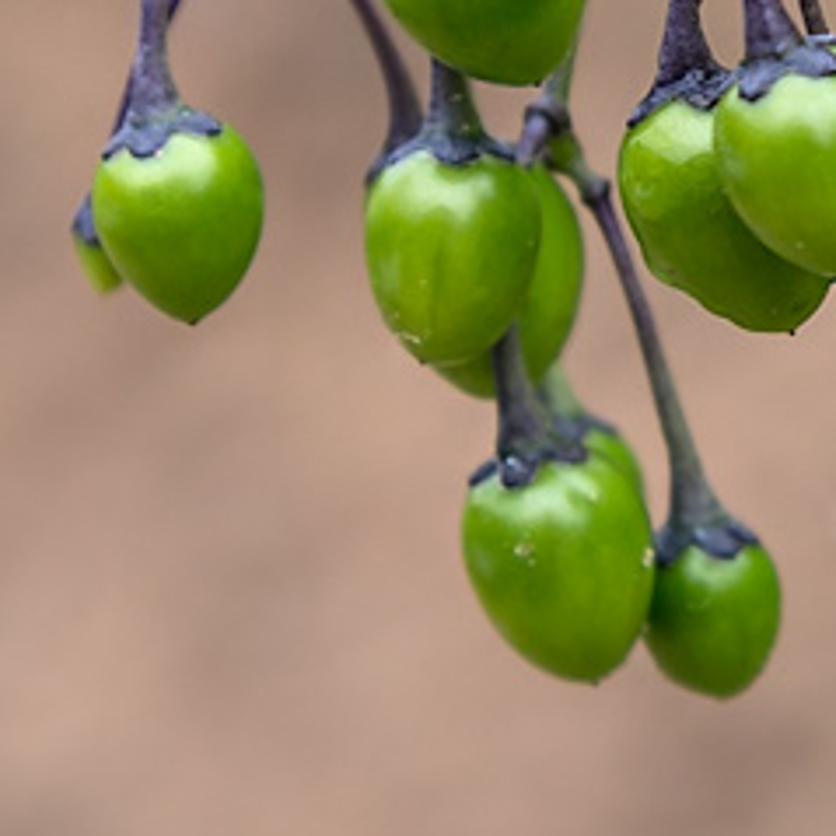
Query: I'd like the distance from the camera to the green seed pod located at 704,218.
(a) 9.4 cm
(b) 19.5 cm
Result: (b) 19.5 cm
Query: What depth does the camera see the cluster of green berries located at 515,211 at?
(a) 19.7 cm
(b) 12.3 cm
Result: (a) 19.7 cm
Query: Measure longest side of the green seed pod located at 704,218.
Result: 1.0 cm.
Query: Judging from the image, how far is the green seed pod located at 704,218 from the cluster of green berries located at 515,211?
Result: 0.8 cm.
